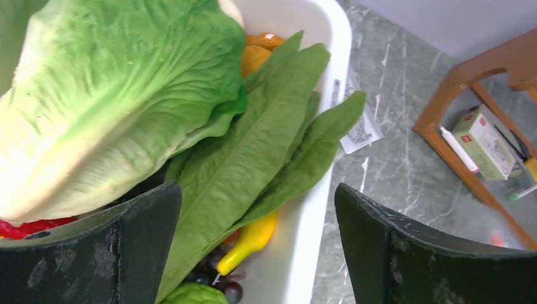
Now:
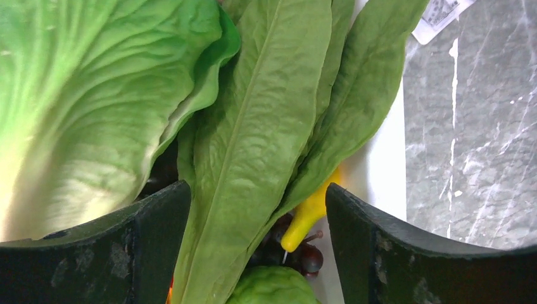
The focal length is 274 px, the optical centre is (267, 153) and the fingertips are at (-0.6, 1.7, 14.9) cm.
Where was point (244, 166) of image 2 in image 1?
[226, 183]
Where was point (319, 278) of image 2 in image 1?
out of view
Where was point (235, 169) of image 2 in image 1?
[218, 184]
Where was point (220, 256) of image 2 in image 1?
[181, 249]
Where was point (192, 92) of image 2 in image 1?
[205, 125]
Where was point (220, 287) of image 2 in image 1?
[166, 280]
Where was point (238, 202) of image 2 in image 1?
[211, 208]
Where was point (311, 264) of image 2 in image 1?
[232, 295]
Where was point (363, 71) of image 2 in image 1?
[312, 150]
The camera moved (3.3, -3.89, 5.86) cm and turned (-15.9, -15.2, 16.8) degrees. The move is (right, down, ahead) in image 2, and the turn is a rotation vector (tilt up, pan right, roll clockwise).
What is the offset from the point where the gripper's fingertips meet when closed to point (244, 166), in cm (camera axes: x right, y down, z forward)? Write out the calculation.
In image 1: (226, 183)
Lens distortion: small
Corrected for the turn = (226, 183) rotated by (15.9, 15.2, -16.8) degrees = (298, 107)
Parallax in y = 107 - 166 = -59 px
Pixels from centre = 107 - 153 = -46 px
Depth = (focal length * move down - pixels from centre * move ahead) / parallax = (274 * (-3.89) - (-46) * 5.86) / (-59) = (-1065.86 - (-269.56)) / (-59) = -796.3 / (-59) = 13.5 cm
Right of the camera = (x - centre x) * depth / focal length = (244 - 267) * 13.5 / 274 = -1.1 cm
Down from the camera = (y - centre y) * depth / focal length = (166 - 153) * 13.5 / 274 = 0.6 cm
From the fingertips = (right, down, depth) - fingertips = (-1.1, 0.6, 13.5) - (-0.6, 1.7, 14.9) = (-0.5, -1.1, -1.4) cm
Would the fingertips close on that exact spot? maybe
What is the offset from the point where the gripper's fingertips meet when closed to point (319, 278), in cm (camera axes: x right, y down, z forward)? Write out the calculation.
In image 1: out of view, so can't triangulate
Estimated depth ~ 25.0 cm
Right of the camera = (x - centre x) * depth / focal length = (319 - 267) * 25.0 / 274 = 4.7 cm
Down from the camera = (y - centre y) * depth / focal length = (278 - 153) * 25.0 / 274 = 11.4 cm
From the fingertips = (right, down, depth) - fingertips = (4.7, 11.4, 25.0) - (-0.6, 1.7, 14.9) = (5.3, 9.7, 10.1) cm
Would the fingertips close on that exact spot? no
